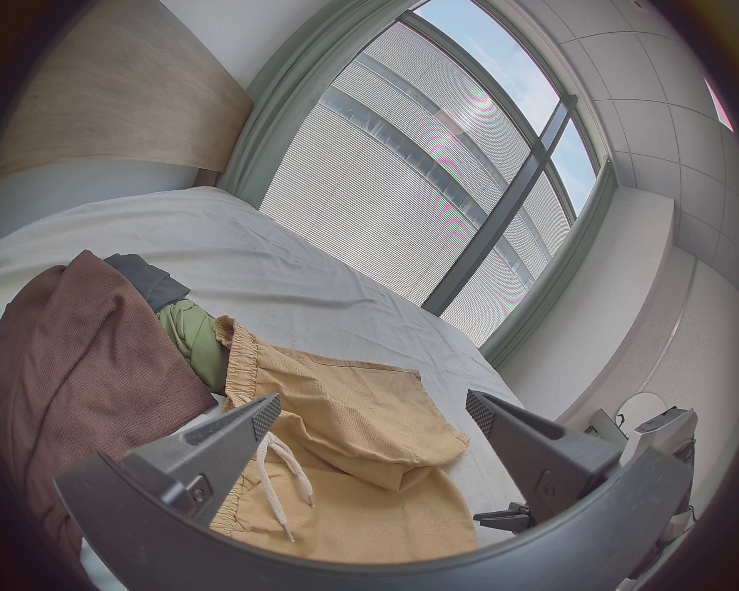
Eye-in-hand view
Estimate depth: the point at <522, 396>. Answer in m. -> 1.437m
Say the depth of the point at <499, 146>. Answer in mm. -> 1094mm
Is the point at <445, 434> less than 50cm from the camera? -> yep
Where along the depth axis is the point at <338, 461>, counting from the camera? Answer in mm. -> 182mm
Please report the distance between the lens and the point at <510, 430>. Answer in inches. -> 2.1in
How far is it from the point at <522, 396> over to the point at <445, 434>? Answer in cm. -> 177.9cm
